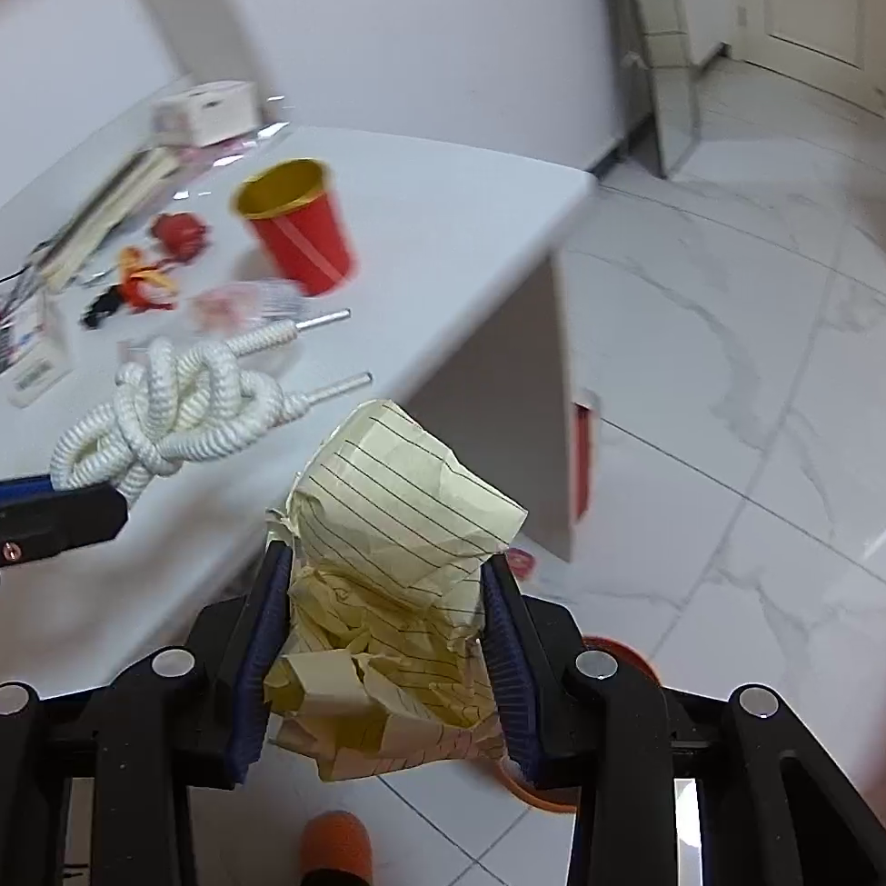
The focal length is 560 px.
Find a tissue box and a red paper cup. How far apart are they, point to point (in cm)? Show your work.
Tissue box: pixel (219, 111), depth ≈ 57.0 cm
Red paper cup: pixel (289, 210), depth ≈ 32.0 cm
Offset across the image ≈ 26.9 cm
Depth offset = 57.0 - 32.0 = 25.0 cm
Distance = √(offset across the image² + depth offset²) = √(26.9² + 25.0²) = 36.7 cm
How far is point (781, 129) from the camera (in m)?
1.517
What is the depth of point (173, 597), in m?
0.272
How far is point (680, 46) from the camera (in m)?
1.300
